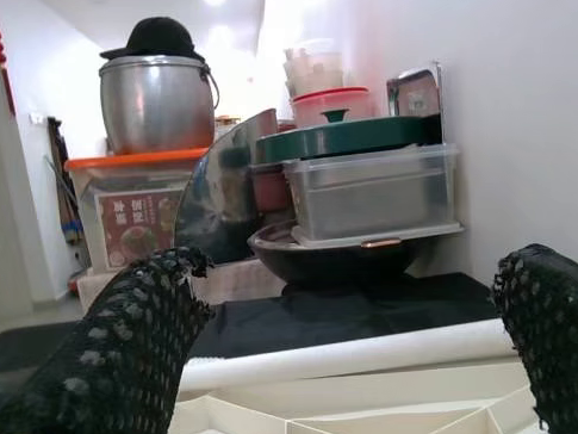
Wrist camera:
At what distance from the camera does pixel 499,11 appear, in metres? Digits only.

0.629

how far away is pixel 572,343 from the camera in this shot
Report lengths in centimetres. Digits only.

7.3

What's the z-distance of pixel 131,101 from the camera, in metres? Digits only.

1.142

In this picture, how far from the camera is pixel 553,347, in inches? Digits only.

3.1

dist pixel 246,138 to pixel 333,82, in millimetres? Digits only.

390

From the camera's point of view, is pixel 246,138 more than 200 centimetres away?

no

